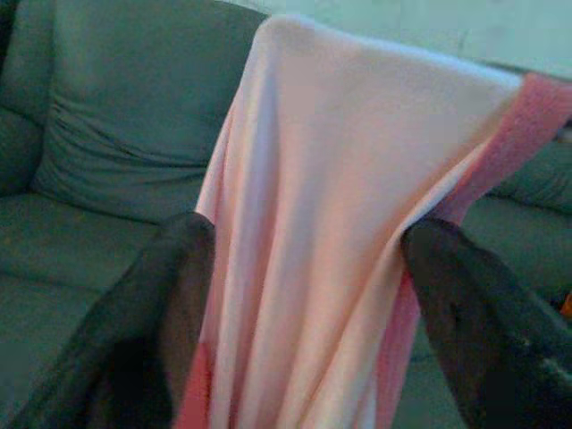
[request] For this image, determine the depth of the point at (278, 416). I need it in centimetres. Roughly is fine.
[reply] Estimated at 12 centimetres.
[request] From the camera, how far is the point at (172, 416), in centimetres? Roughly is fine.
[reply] It's roughly 6 centimetres from the lens.
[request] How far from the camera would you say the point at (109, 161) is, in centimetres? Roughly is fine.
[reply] I'd say 80 centimetres.
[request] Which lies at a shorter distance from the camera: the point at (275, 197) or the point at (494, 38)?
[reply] The point at (275, 197) sits closer.
